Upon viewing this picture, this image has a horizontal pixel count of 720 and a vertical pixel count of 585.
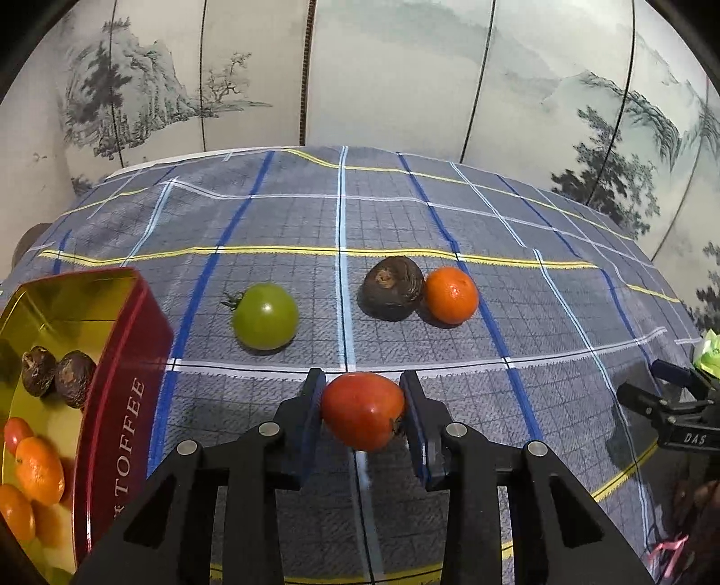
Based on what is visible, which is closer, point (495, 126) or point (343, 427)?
point (343, 427)

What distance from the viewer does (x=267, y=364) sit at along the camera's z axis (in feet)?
0.469

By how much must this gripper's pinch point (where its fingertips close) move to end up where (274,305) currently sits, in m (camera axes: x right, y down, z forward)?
(-0.043, -0.034, 0.004)

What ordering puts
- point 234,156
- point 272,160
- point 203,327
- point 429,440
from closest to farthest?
point 429,440 → point 203,327 → point 272,160 → point 234,156

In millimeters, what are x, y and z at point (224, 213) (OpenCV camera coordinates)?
(-141, -93, 250)

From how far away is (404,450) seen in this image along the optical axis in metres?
0.118

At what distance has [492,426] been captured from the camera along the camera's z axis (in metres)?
0.128

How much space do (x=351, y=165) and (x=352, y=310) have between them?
0.289 metres

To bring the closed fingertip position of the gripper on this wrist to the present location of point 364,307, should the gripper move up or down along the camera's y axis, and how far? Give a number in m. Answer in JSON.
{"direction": "up", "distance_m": 0.033}

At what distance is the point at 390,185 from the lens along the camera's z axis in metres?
0.333

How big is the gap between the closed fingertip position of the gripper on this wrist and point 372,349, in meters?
0.030

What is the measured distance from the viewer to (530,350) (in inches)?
6.61

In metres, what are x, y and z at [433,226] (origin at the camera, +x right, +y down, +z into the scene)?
(0.074, -0.080, 0.268)

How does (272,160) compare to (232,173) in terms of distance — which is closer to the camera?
(232,173)

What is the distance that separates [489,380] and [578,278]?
0.212 m

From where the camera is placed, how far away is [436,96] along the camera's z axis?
1.980 ft

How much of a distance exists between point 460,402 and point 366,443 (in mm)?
69

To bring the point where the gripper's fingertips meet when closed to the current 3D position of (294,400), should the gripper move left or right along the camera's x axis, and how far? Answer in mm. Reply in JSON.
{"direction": "left", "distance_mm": 23}

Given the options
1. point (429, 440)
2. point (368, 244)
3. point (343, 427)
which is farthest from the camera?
point (368, 244)

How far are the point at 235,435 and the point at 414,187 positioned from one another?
1.113ft

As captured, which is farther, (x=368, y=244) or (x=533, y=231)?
(x=533, y=231)

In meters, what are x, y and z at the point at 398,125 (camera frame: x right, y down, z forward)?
(0.111, -0.520, 0.679)

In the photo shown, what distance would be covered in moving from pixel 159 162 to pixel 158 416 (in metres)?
0.548

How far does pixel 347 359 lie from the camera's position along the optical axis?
0.498ft

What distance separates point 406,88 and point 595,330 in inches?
29.51

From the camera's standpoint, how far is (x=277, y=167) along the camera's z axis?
0.320 meters

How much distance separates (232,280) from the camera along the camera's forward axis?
7.30 inches
